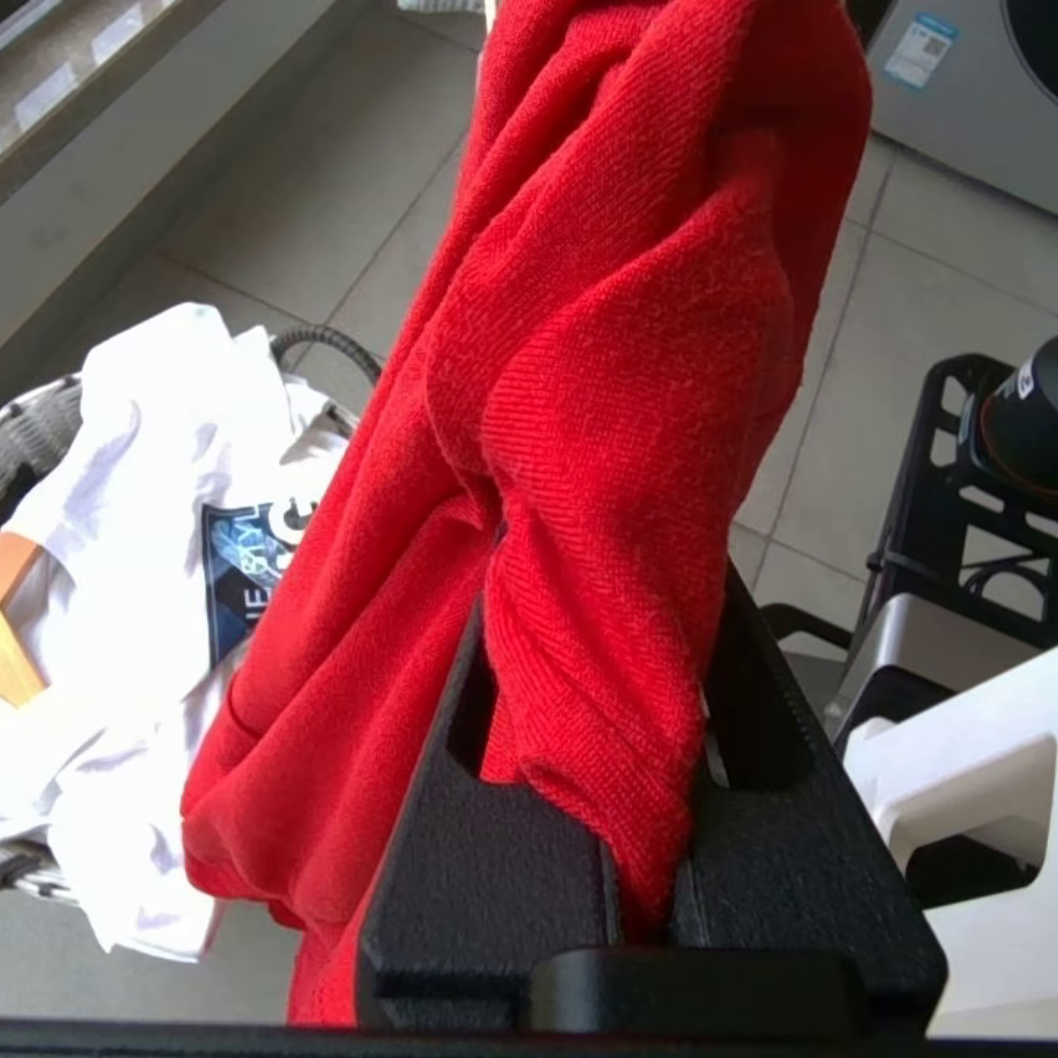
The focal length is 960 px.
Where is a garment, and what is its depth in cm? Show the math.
Pixel: (165, 516)
Endpoints: (59, 860), (214, 310)
Span in the image = sqrt((214 - 59)**2 + (860 - 310)**2) = 571 px
Actual span ~ 38.9 cm
Distance from the camera = focal length * actual span / span in the image = 960 * 38.9 / 571 = 65.4 cm
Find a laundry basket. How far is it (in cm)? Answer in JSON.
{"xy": [15, 443], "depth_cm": 67.5}
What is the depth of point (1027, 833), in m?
0.434
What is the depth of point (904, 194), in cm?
145.4
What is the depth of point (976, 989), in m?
0.332
